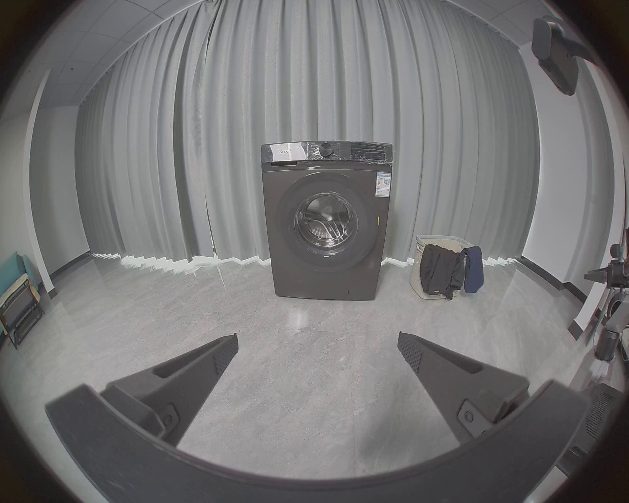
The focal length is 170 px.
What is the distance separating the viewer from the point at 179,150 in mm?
1024

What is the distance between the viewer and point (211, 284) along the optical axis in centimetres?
112.7

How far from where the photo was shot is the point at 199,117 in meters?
0.984

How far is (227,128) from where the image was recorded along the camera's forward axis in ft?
3.368

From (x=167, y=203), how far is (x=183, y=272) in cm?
60.9

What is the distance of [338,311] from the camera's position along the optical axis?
906 mm

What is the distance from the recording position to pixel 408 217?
1.243 m

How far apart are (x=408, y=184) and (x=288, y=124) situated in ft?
3.282

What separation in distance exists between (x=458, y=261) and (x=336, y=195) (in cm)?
76.2

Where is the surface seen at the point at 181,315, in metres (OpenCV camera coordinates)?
(-0.781, 0.379, 0.812)

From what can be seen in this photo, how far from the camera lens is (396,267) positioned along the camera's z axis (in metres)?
1.344

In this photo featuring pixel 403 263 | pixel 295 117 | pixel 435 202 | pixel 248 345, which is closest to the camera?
pixel 248 345

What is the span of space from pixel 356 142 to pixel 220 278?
4.131 feet

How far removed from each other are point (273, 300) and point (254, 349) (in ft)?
1.152

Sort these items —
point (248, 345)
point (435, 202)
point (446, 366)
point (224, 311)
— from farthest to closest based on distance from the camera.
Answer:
point (435, 202) → point (224, 311) → point (248, 345) → point (446, 366)

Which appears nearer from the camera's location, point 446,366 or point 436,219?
point 446,366

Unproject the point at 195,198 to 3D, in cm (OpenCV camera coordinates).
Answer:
(-100.5, -45.1, 123.1)

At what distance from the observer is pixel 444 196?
118.0 centimetres

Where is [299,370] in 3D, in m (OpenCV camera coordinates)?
(-0.057, 0.471, 0.589)

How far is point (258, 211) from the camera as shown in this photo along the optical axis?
128.9cm

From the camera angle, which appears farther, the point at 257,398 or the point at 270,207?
the point at 270,207

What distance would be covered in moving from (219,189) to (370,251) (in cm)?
124.2

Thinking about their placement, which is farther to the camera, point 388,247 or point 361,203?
point 388,247
